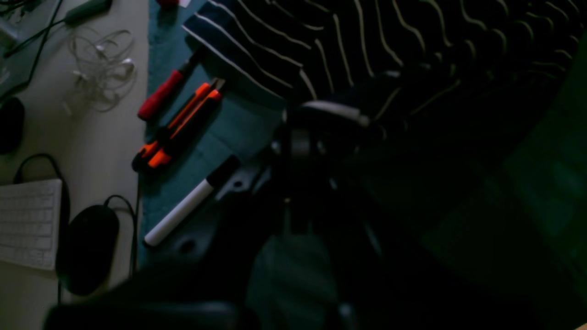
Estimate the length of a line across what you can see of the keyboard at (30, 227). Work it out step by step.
True span ≈ 12.3 cm
Edges: (30, 182), (30, 266)
Span in the image = 266 - 182 = 84 px
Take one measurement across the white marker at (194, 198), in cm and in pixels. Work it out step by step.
True span ≈ 14.0 cm
Edges: (146, 244), (237, 159)
Span in the image = √((237 - 146)² + (244 - 159)²) = 125 px
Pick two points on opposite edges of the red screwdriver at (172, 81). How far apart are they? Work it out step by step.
True span ≈ 12.5 cm
Edges: (141, 118), (201, 49)
Span in the image = √((201 - 141)² + (118 - 49)²) = 91 px
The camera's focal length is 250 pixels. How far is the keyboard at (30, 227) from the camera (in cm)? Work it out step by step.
Depth = focal length × true span / span in the image = 250 × 12.3 / 84 = 36.6 cm
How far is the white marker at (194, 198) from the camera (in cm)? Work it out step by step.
Depth = focal length × true span / span in the image = 250 × 14.0 / 125 = 28.0 cm
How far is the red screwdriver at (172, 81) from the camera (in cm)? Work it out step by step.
Depth = focal length × true span / span in the image = 250 × 12.5 / 91 = 34.3 cm
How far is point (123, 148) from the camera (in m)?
0.351
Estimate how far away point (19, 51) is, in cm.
51.9
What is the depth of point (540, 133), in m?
0.205
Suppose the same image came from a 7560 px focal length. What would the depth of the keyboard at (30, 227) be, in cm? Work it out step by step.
Depth = focal length × true span / span in the image = 7560 × 12.3 / 84 = 1107.0 cm
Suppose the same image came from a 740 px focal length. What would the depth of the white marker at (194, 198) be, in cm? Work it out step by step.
Depth = focal length × true span / span in the image = 740 × 14.0 / 125 = 82.9 cm
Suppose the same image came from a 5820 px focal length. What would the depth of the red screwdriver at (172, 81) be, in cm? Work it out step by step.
Depth = focal length × true span / span in the image = 5820 × 12.5 / 91 = 799.5 cm
